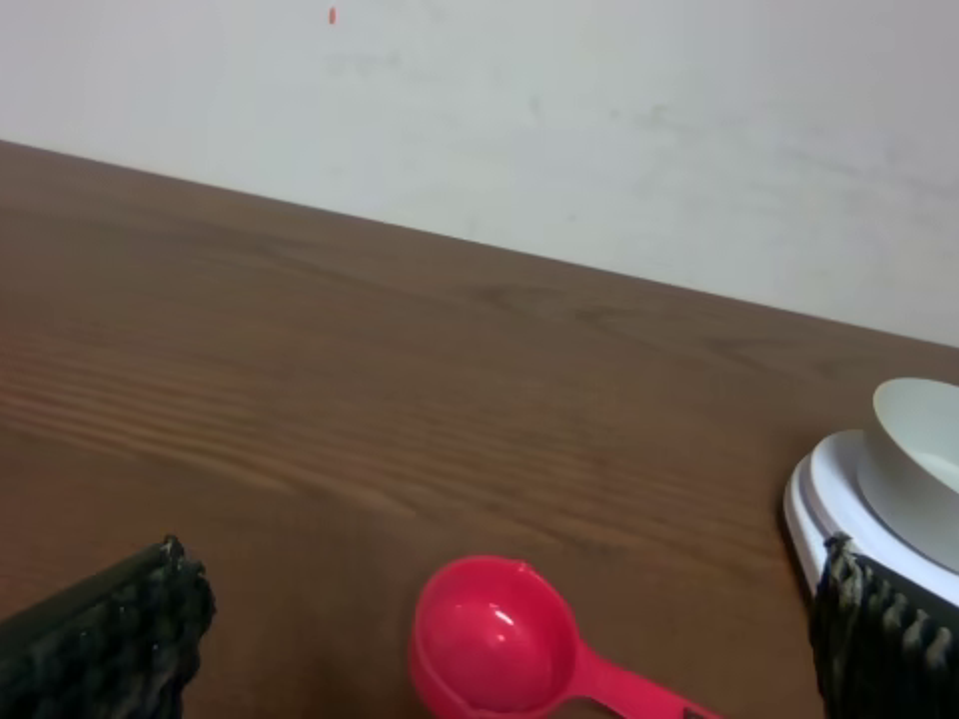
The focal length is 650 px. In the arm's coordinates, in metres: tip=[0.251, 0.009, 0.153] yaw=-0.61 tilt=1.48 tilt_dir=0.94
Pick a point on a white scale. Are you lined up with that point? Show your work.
White scale: at (832, 508)
Going straight down, the gripper lands: below the picture
Error right in the picture ≈ 0.190 m
Error up in the picture ≈ 0.179 m
Picture right, in the arm's axes = (cos(yaw), sin(yaw)) = (cos(-0.61), sin(-0.61)) = (0.820, -0.573)
Picture up, in the arm's axes = (-sin(yaw), cos(yaw)) = (0.573, 0.820)
Move = error right * picture right + error up * picture up = 0.190 * (0.820, -0.573) + 0.179 * (0.573, 0.820) = (0.258, 0.038) m
New position = tip + move = (0.251, 0.009) + (0.258, 0.038) = (0.509, 0.047) m
Distance to move = sqrt(0.258^2 + 0.038^2) = 0.261 m
Lined up (within 0.02 m)? 0.261 >= 0.02, so no
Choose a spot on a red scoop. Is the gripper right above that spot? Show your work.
Red scoop: at (496, 642)
Going straight down, the gripper lands: below the picture
Error right in the picture ≈ 0.023 m
Error up in the picture ≈ 0.101 m
Picture right, in the arm's axes = (cos(yaw), sin(yaw)) = (cos(-0.61), sin(-0.61)) = (0.820, -0.573)
Picture up, in the arm's axes = (-sin(yaw), cos(yaw)) = (0.573, 0.820)
Move = error right * picture right + error up * picture up = 0.023 * (0.820, -0.573) + 0.101 * (0.573, 0.820) = (0.077, 0.070) m
New position = tip + move = (0.251, 0.009) + (0.077, 0.070) = (0.328, 0.079) m
Distance to move = sqrt(0.077^2 + 0.070^2) = 0.104 m
Lined up (within 0.02 m)? 0.104 >= 0.02, so no
